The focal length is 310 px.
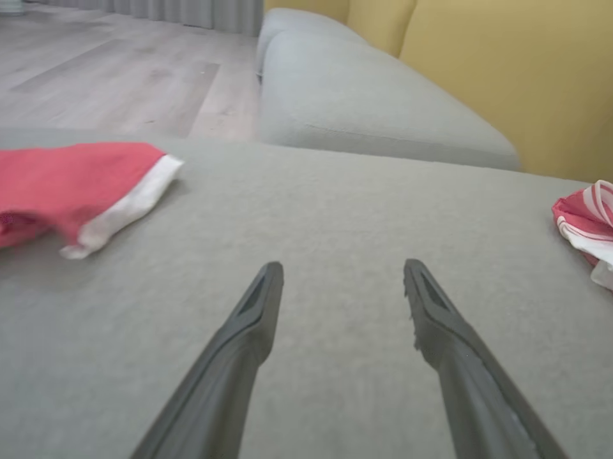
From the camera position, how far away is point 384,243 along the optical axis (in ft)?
0.777

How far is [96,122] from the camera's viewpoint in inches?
47.64

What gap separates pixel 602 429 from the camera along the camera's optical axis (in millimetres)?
143

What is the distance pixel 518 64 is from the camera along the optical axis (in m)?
0.747

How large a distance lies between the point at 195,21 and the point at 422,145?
136.17 inches

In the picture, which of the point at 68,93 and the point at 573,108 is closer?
the point at 573,108

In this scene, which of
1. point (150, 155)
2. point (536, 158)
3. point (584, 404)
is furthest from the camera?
point (536, 158)

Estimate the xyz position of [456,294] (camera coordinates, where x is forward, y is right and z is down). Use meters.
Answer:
(0.203, 0.103, 0.045)

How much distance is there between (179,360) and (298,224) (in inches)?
4.92

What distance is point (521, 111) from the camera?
2.376 feet

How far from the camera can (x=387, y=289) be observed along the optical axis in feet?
0.656

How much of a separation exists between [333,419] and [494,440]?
0.104m

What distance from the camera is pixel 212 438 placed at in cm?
5.7

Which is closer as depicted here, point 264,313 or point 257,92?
point 264,313

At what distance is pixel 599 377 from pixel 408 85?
0.813 meters

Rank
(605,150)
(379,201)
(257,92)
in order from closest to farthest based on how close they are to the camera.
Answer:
(379,201) < (605,150) < (257,92)

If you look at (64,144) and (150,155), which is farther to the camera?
(64,144)

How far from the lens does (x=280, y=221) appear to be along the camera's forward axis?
24.4 cm

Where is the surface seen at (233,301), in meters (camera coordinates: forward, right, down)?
(0.182, -0.041, 0.041)

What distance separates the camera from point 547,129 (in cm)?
64.6

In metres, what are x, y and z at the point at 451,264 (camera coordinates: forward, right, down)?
(0.225, 0.110, 0.027)

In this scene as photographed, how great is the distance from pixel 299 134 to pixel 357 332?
0.468m

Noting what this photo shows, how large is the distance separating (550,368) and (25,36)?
293.0 centimetres
